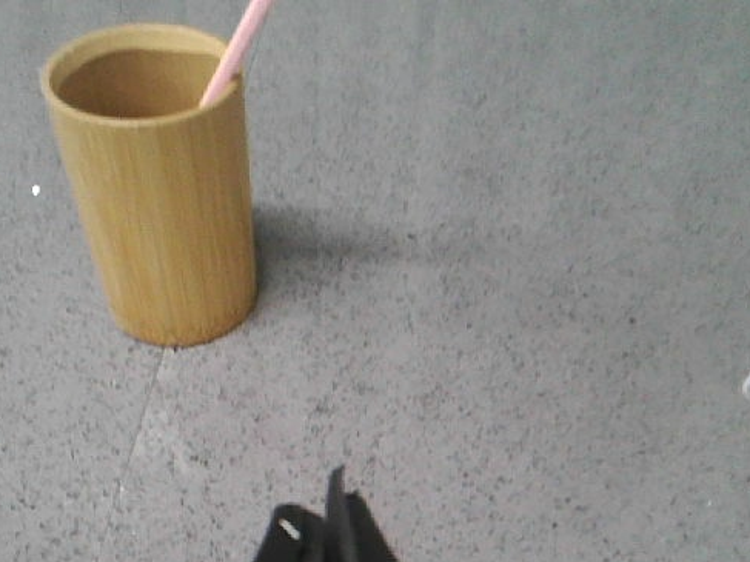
What forward advance puts the fingertips level with the thin pale pink chopstick at (248, 34)?
A) 0.135 m B) 0.218 m
B) 0.218 m
What forward advance puts the fingertips level with the tall tan bamboo cylinder holder at (153, 160)?
A) 0.096 m B) 0.209 m
B) 0.209 m
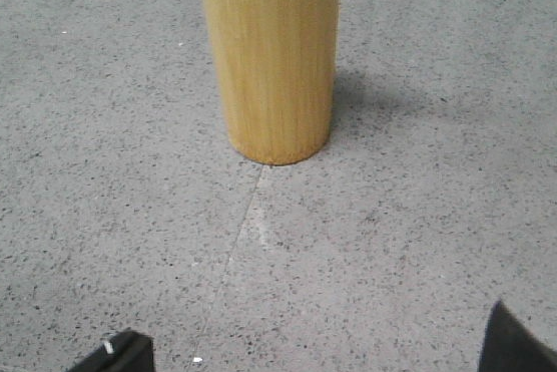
What forward advance puts the fingertips level with the tall tan bamboo cylinder holder at (271, 43)?
A) 0.406 m B) 0.841 m C) 0.196 m
C) 0.196 m
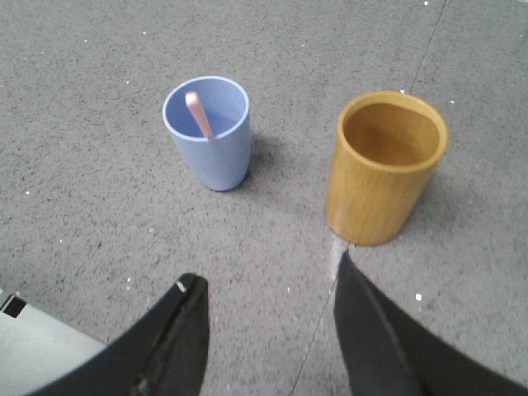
What forward advance puts the fingertips level with the matte light-blue tapered cup at (219, 160)?
A) 0.261 m B) 0.518 m
A) 0.261 m
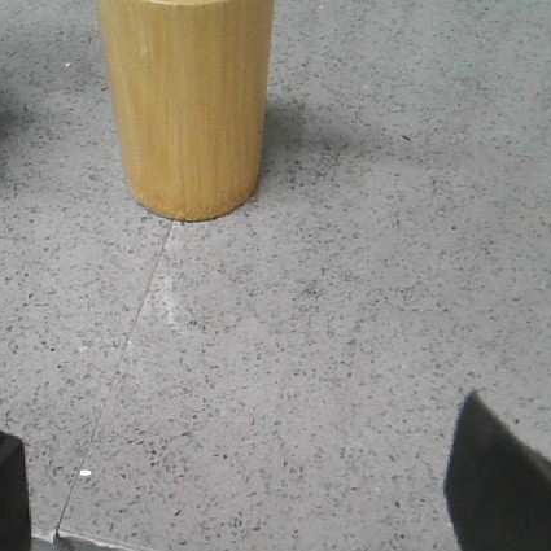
What forward advance puts the fingertips level with the tall tan bamboo cylinder holder at (187, 58)?
A) 0.704 m B) 0.195 m C) 0.370 m D) 0.102 m
B) 0.195 m
